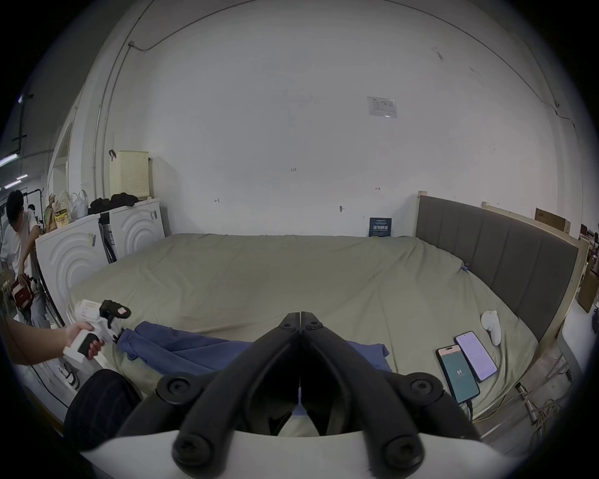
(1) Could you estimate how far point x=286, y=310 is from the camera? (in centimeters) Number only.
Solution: 49.8
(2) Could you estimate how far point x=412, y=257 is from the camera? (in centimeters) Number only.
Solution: 77.1
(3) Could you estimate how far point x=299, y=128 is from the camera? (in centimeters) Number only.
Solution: 111.1
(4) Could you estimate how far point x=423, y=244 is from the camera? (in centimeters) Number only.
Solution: 91.2
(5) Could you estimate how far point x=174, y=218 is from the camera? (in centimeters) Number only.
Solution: 144.2
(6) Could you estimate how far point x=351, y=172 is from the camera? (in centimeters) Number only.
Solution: 116.9
